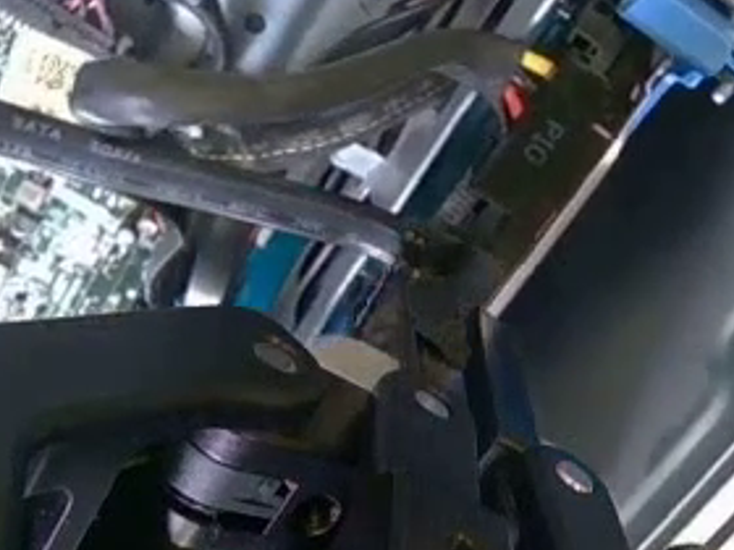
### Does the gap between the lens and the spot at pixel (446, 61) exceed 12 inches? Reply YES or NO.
NO

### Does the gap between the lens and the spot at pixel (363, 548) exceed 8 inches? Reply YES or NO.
NO

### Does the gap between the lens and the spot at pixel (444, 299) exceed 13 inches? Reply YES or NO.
NO

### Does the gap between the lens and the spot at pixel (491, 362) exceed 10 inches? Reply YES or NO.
NO

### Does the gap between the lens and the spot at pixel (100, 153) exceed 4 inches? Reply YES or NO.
YES

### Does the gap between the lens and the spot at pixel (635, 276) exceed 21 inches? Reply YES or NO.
NO

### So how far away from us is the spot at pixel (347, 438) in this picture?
About 4.3 inches.

